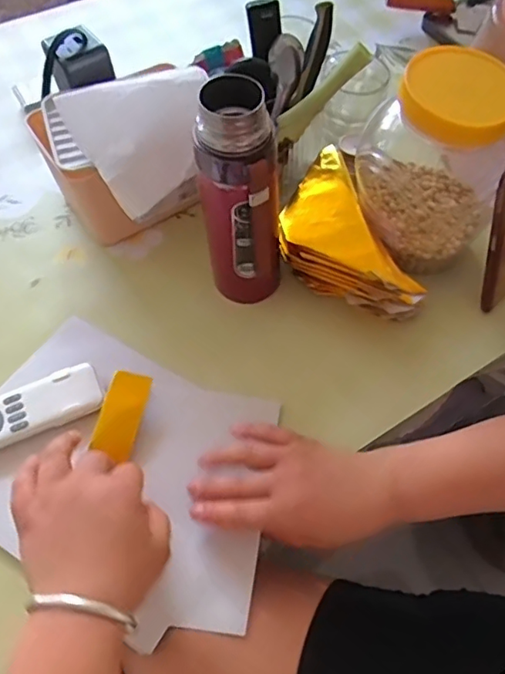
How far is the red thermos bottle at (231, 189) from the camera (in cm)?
46.4
